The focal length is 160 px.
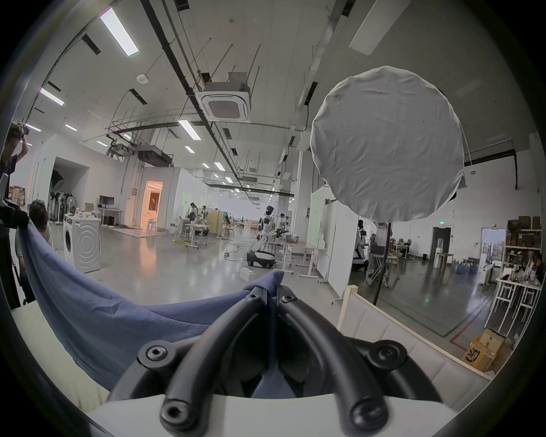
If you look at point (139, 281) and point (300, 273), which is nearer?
point (139, 281)

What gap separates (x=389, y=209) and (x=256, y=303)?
0.908m

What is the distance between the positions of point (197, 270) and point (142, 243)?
211.6 centimetres

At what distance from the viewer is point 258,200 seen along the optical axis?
704.5 centimetres

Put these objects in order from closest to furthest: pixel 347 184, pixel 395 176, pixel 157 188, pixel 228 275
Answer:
1. pixel 395 176
2. pixel 347 184
3. pixel 228 275
4. pixel 157 188

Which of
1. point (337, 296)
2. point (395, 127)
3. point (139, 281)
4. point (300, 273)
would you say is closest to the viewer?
point (395, 127)

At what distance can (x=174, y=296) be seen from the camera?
1720 millimetres

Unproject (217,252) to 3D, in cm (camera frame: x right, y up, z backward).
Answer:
(-153.5, -93.1, -423.7)

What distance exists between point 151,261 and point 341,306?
3.540 meters

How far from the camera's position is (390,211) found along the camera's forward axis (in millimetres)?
729

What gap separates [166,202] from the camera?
18.786 ft

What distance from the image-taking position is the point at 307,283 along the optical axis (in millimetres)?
3030

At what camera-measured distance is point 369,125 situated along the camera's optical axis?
560 mm

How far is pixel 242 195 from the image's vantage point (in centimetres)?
705.3

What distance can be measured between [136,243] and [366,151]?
4849 millimetres

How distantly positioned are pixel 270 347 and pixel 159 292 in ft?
7.894

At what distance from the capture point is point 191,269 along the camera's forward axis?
2.764 m

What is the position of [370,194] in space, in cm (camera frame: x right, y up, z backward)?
(52.3, 12.9, -76.4)

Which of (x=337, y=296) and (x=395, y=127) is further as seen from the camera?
(x=337, y=296)

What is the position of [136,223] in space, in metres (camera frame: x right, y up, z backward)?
(-5.910, -0.202, -5.357)

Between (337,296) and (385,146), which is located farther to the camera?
(337,296)

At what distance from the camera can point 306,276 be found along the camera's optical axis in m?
3.421

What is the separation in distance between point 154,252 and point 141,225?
378.2 cm
